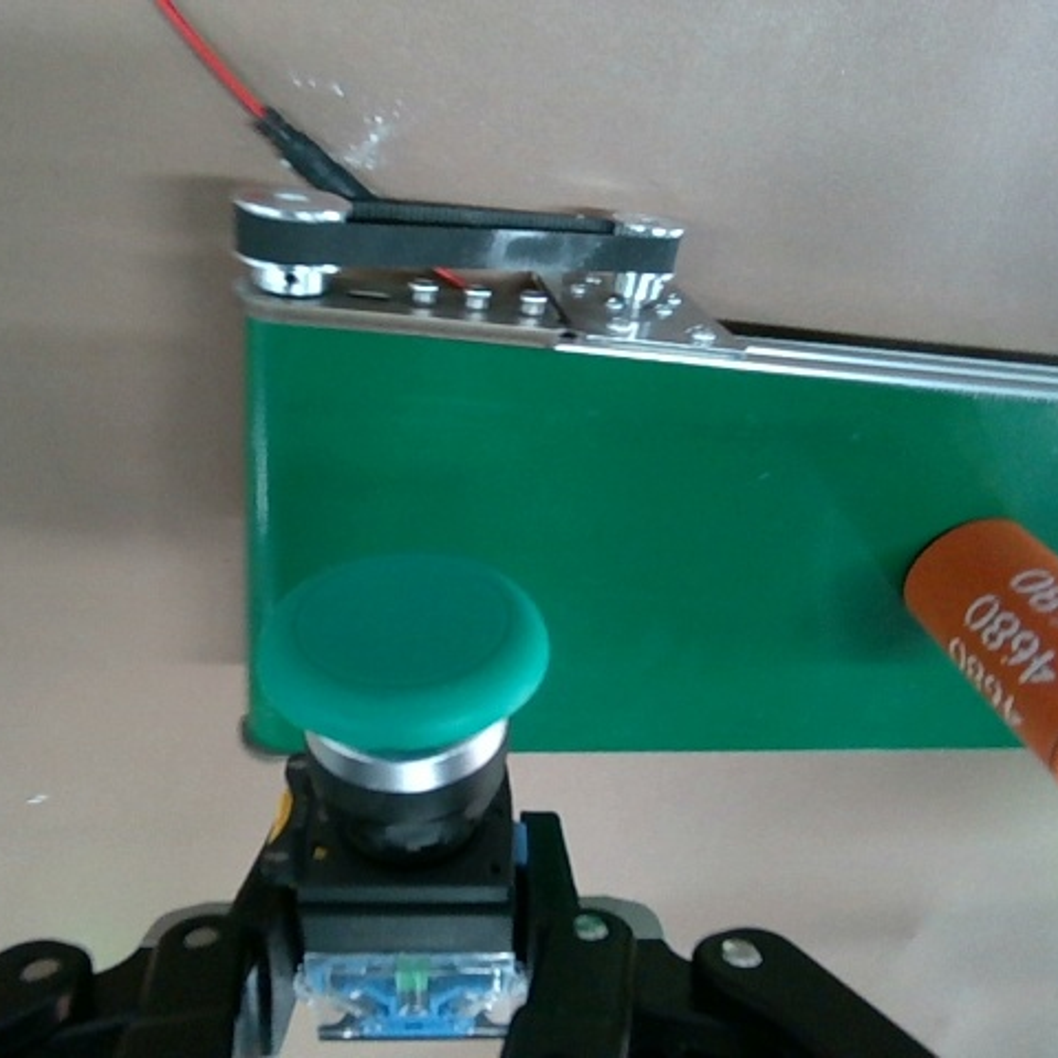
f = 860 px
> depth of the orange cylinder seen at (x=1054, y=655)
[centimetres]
roughly 23.7 cm
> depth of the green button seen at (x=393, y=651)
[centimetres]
roughly 11.1 cm
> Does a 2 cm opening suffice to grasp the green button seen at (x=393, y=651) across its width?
no
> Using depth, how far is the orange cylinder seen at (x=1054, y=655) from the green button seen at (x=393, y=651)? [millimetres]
roughly 215 mm
